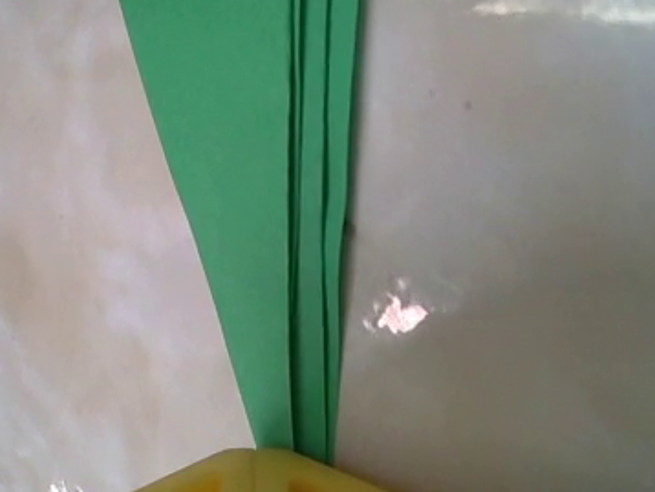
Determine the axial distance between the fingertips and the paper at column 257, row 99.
0.9 centimeters.
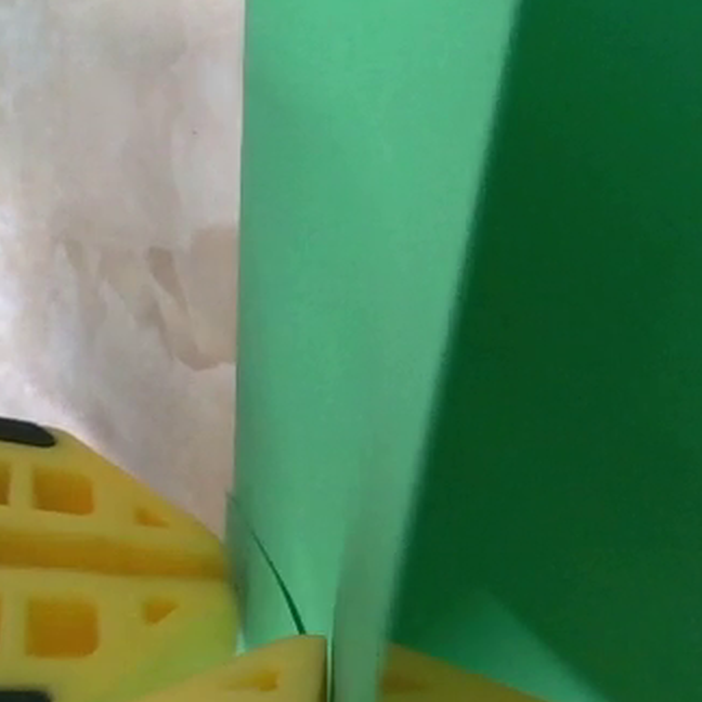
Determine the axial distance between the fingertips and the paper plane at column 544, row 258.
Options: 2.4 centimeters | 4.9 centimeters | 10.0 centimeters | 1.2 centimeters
1.2 centimeters
